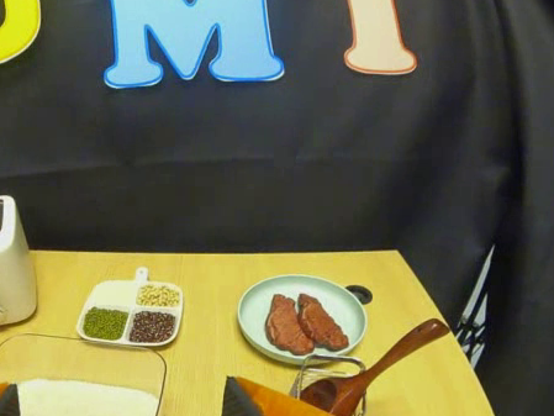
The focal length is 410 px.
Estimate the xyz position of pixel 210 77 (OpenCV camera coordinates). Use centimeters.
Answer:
(-11.3, -28.7, 72.9)

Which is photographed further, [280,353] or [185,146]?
[185,146]

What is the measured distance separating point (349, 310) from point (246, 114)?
45.5 cm

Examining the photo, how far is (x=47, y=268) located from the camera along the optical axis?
64.9 centimetres

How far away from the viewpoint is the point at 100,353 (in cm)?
47.1

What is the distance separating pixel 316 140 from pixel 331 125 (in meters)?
0.049

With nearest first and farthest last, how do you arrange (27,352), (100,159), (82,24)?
(27,352)
(82,24)
(100,159)

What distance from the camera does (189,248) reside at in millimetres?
852

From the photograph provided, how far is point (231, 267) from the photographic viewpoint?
2.391 ft

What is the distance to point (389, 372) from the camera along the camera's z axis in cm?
51.7

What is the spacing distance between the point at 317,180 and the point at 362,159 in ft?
0.381

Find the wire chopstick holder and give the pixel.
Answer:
(362, 393)

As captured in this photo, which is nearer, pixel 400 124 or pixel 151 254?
pixel 151 254

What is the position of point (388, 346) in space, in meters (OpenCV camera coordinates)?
(0.189, 0.228, 0.569)

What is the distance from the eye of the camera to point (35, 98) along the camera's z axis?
638mm

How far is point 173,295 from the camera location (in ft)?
2.010

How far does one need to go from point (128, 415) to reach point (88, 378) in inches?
3.43

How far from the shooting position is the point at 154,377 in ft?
1.482
